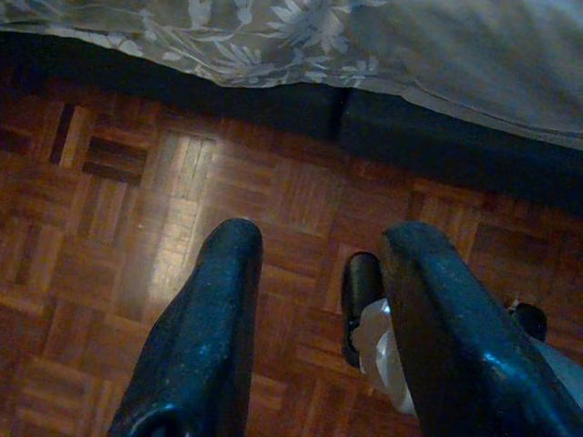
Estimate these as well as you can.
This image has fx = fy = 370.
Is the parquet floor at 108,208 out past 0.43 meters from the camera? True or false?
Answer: True.
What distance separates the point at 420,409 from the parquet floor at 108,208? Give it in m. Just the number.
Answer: 0.749
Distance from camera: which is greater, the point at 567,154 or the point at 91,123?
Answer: point at 91,123
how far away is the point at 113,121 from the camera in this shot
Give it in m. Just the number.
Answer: 0.720
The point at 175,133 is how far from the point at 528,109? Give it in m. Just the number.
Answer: 0.581
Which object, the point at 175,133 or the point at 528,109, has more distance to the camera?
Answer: point at 175,133
